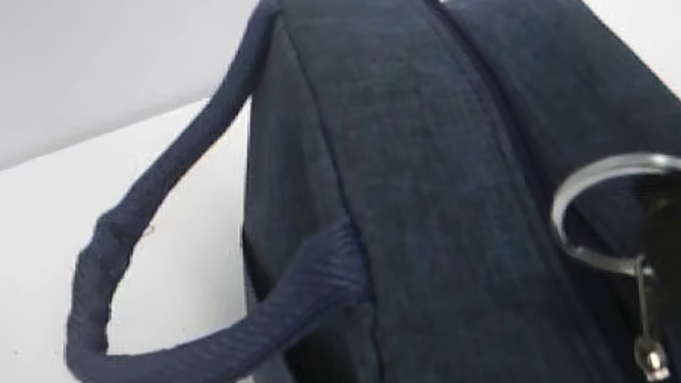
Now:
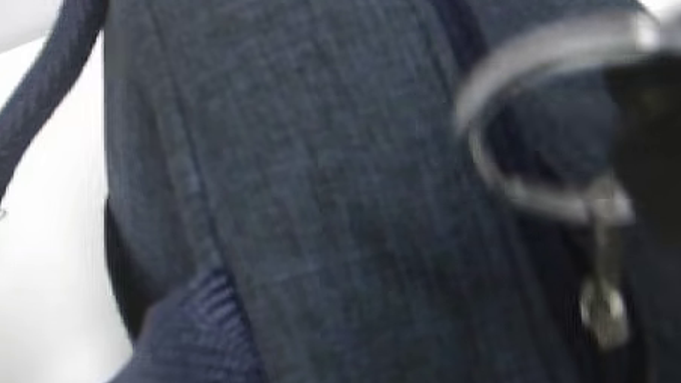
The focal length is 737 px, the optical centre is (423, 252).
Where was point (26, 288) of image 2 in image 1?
[126, 303]
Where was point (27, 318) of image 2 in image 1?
[126, 328]
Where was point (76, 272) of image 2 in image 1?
[169, 292]
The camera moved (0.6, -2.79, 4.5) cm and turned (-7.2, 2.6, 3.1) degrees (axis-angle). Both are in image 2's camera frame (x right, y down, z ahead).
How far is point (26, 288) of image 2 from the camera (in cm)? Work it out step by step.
In image 1: (126, 303)
Lens distortion: small
Corrected for the turn = (126, 303) rotated by (7.2, -2.6, -3.1) degrees = (88, 228)
Parallax in x = 88 - 26 = 62 px
Pixels from centre = 88 - 423 = -335 px
Depth = (focal length × move right - pixels from centre × move ahead) / parallax = (737 × 0.6 - (-335) × 4.5) / 62 = (442.2 - (-1507.5)) / 62 = 1949.7 / 62 = 31.4 cm
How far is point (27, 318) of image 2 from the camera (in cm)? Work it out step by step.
In image 1: (126, 328)
Lens distortion: small
Corrected for the turn = (126, 328) rotated by (7.2, -2.6, -3.1) degrees = (91, 253)
Parallax in y = 253 - 318 = -65 px
Pixels from centre = 253 - 252 = 1 px
Depth = (focal length × move down - pixels from centre × move ahead) / parallax = (737 × (-2.79) - 1 × 4.5) / (-65) = (-2056.23 - 4.5) / (-65) = -2060.73 / (-65) = 31.7 cm
